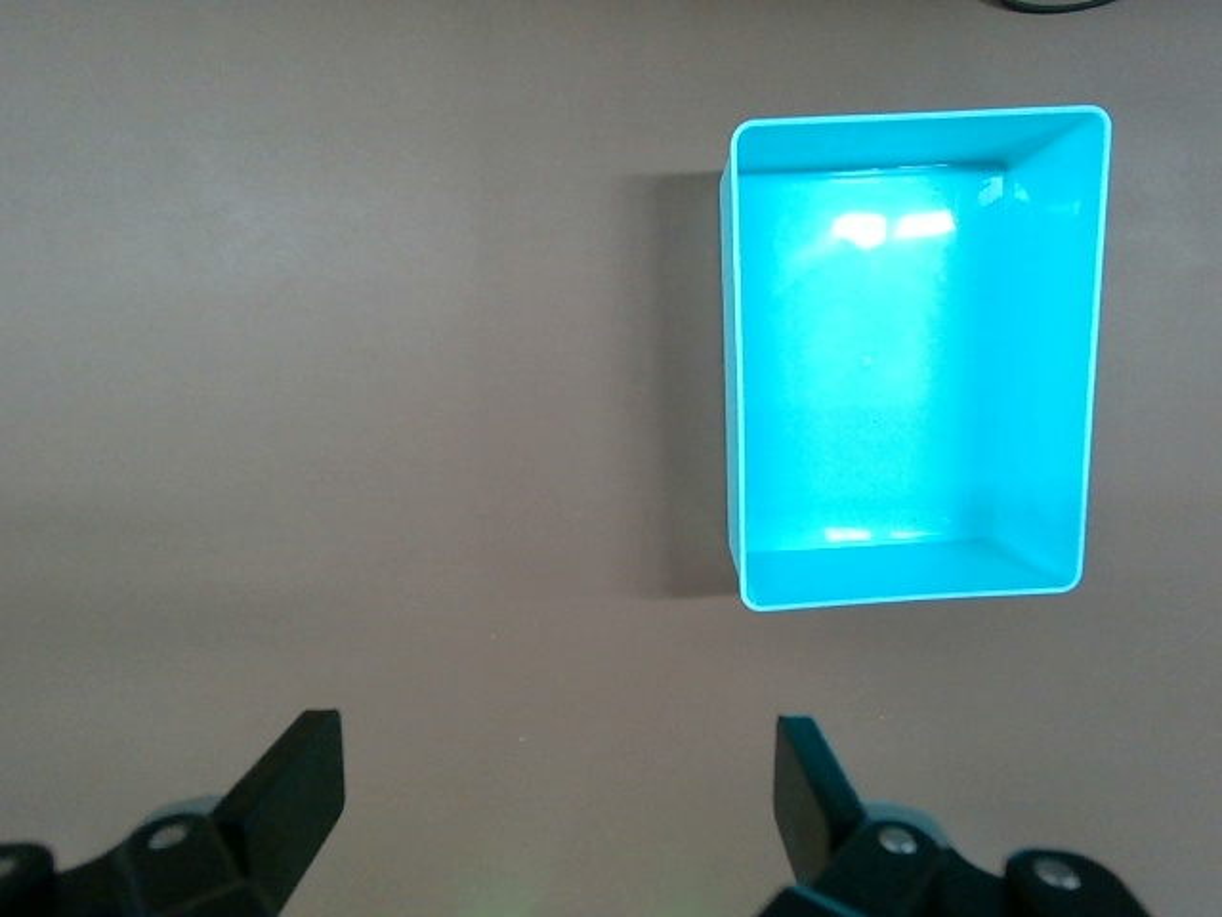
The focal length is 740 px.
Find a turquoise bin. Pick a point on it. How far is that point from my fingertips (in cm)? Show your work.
Where the fingertips would meet: at (567, 730), depth ≈ 16.4 cm
Turquoise bin: at (913, 256), depth ≈ 57.8 cm
Ahead = object depth − fingertip depth = 57.8 − 16.4 = 41.4 cm
Right of the fingertips ≈ 24.5 cm
Down from the fingertips ≈ -22.0 cm
Distance = √(ahead² + right² + down²) = √(41.4² + 24.5² + (-22.0)²) = 52.9 cm
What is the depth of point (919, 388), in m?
0.597
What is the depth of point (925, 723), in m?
0.647
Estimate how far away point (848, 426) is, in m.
0.600
